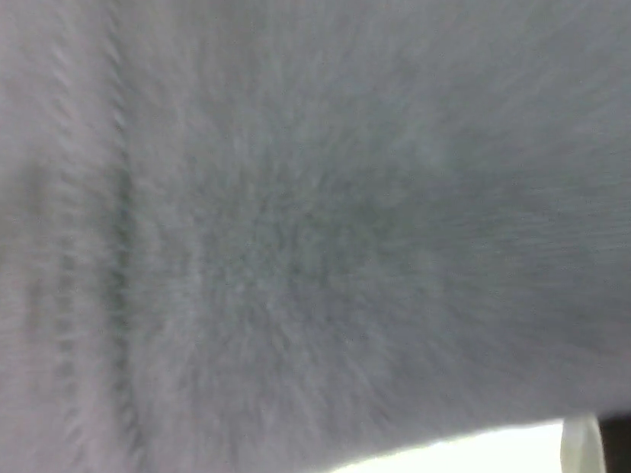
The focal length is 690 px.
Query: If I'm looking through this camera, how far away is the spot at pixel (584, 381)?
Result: 4 inches
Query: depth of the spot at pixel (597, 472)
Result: 4 inches
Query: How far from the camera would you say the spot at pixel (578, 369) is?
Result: 4 inches
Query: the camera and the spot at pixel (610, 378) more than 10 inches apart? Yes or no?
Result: no
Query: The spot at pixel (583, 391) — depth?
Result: 4 inches
